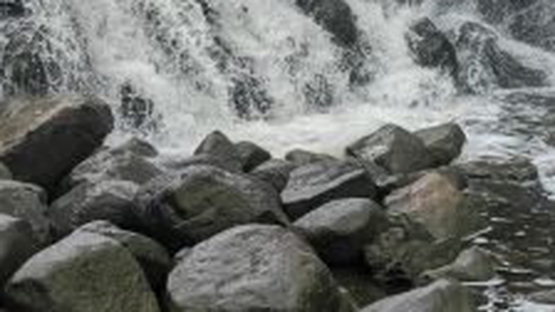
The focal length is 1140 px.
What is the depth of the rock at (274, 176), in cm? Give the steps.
Endpoints: (254, 168), (284, 187)
Real size ≈ 25.5 cm
Size in pixels = √((284 − 254)² + (187 − 168)²) = 36 px
Depth = focal length × real size ÷ size in pixels = 1140 × 25.5 ÷ 36 = 807.5 cm
